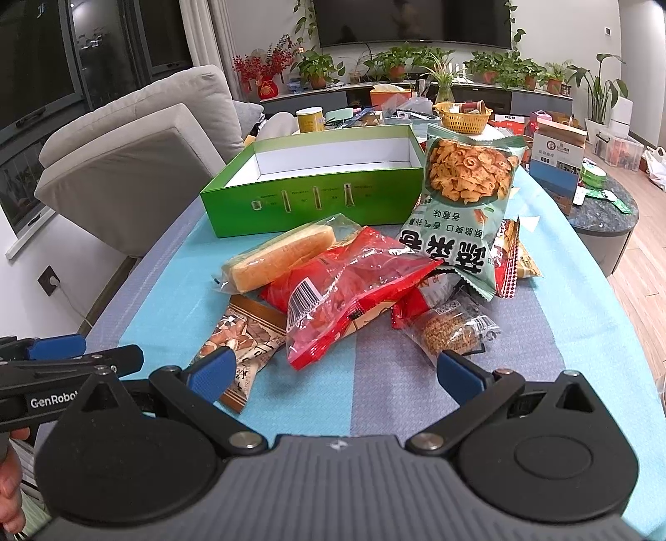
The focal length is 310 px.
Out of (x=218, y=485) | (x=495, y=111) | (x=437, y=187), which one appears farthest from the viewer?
(x=495, y=111)

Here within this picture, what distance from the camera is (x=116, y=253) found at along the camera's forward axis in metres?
1.20

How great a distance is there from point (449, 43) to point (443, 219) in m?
2.57

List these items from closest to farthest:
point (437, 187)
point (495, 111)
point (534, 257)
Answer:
point (437, 187)
point (534, 257)
point (495, 111)

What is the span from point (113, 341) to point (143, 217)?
0.56 m

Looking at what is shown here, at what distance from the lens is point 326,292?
0.20 metres

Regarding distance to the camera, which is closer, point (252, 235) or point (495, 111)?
point (252, 235)

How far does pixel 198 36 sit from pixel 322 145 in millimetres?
2104

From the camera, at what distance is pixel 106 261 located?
1126 millimetres

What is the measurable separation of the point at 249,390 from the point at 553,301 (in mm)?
270

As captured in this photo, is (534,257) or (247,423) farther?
(534,257)

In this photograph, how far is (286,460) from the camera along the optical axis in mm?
50

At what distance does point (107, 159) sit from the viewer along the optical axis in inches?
18.69

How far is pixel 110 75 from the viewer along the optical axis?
1.07 meters

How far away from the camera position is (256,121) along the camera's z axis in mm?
819

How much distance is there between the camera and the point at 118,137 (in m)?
0.47

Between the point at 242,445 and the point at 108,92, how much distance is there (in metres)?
1.89

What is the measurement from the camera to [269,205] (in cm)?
35.2

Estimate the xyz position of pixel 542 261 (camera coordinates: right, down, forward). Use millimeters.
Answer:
(216, -17, 272)

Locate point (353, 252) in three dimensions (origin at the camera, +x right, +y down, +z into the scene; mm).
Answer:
(12, -18, 218)

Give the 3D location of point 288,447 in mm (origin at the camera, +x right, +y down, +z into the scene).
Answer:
(-9, 33, 54)

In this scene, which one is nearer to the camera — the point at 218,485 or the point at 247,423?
the point at 218,485

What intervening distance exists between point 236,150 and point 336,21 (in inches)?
79.96
